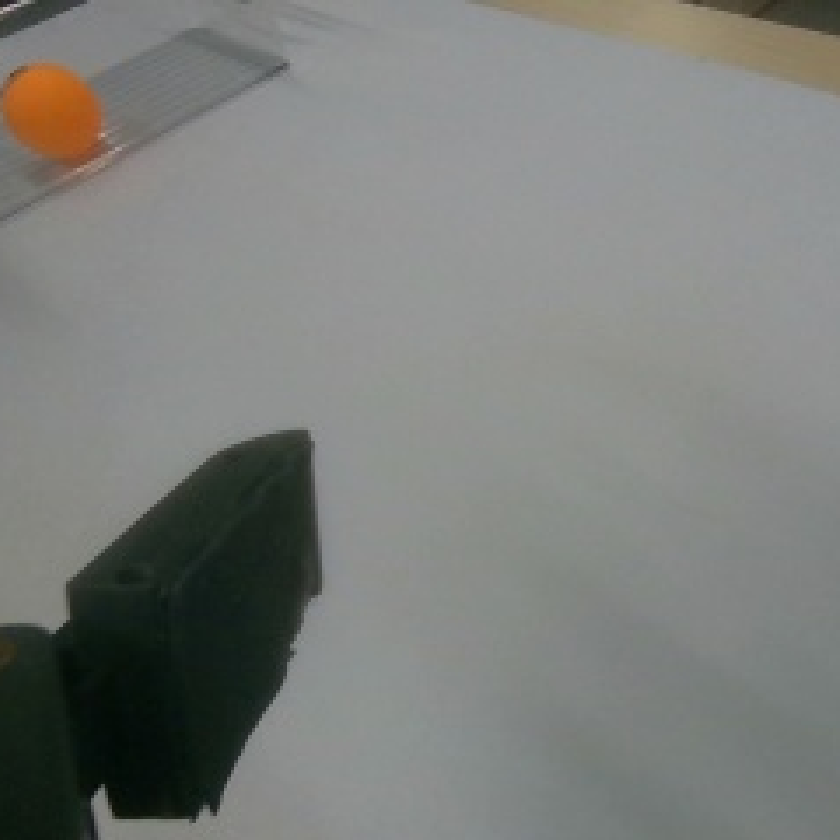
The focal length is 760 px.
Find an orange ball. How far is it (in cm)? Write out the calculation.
Pixel: (50, 110)
Edge pixels: (52, 64), (52, 159)
Span in the image = 159 - 64 = 95 px
True span ≈ 4.1 cm
Depth = focal length * true span / span in the image = 760 * 4.1 / 95 = 32.8 cm
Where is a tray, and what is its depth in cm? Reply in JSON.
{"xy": [145, 96], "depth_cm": 40.2}
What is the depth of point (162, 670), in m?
0.063
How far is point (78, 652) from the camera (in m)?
0.064
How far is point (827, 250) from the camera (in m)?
0.280
